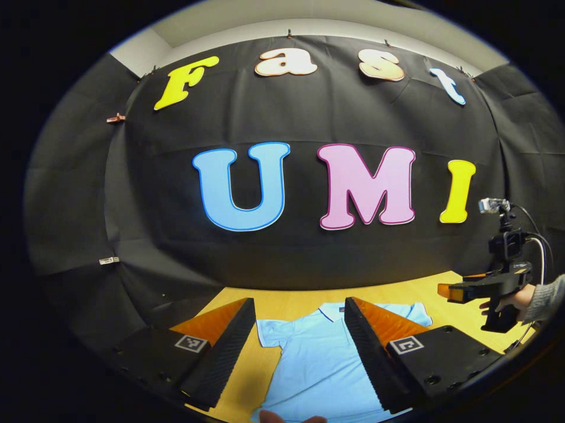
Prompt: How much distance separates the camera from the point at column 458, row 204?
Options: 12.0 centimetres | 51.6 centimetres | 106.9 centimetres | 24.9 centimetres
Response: 51.6 centimetres

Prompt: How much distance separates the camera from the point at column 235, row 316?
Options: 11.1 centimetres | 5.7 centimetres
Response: 11.1 centimetres

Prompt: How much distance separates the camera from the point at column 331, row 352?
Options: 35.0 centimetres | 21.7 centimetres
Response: 35.0 centimetres

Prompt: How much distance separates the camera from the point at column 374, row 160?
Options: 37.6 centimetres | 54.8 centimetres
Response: 54.8 centimetres

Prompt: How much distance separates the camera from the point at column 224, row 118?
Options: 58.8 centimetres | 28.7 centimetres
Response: 58.8 centimetres

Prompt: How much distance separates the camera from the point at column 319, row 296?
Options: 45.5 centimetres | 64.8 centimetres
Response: 64.8 centimetres

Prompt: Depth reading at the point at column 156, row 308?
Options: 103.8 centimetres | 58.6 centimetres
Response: 58.6 centimetres

